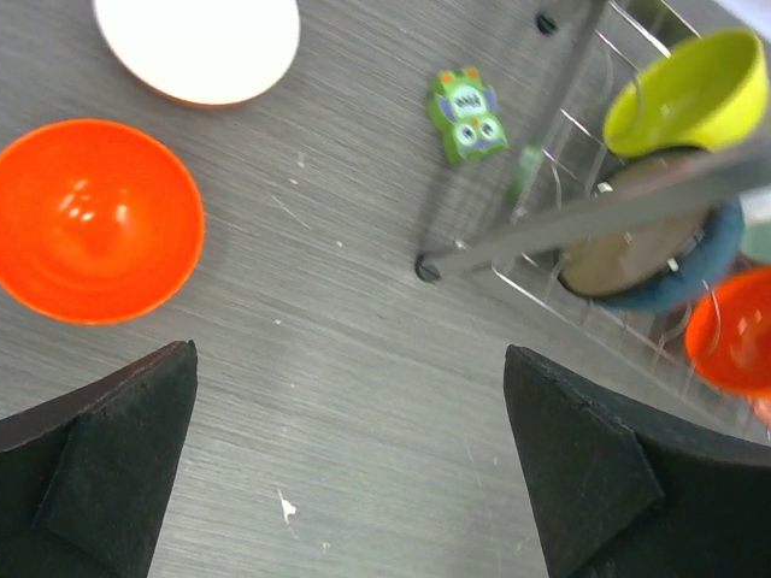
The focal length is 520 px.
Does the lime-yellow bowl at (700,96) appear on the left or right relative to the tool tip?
right
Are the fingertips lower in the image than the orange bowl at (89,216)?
yes
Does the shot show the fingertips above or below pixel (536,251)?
below
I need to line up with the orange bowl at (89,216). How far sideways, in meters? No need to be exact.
0.16 m left
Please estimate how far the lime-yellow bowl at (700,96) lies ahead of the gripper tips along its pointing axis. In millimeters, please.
approximately 281 mm
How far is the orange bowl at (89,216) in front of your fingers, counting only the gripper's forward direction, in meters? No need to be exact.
approximately 0.15 m
